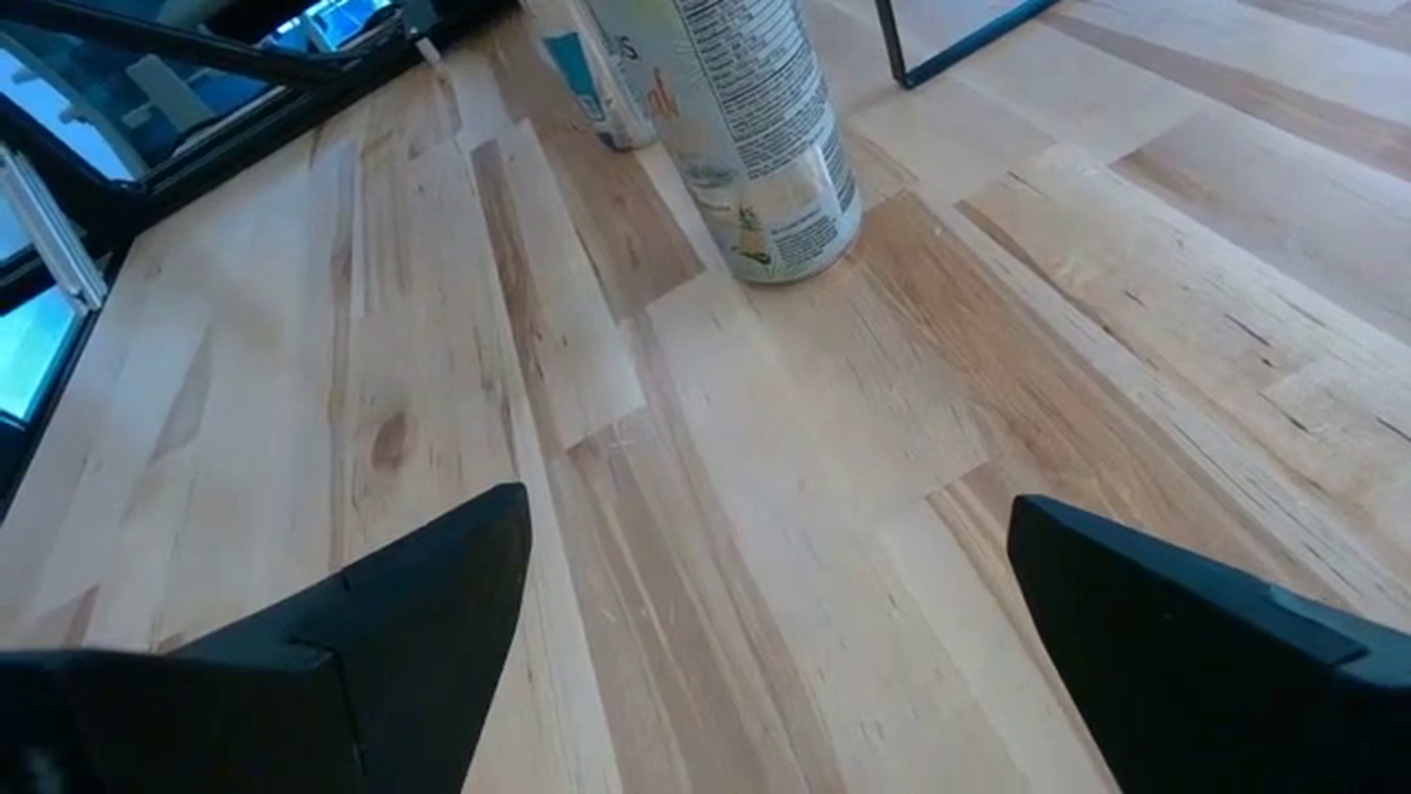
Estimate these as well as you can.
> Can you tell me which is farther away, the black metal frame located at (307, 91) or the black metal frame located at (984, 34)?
the black metal frame located at (307, 91)
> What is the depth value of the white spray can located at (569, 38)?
13.2 inches
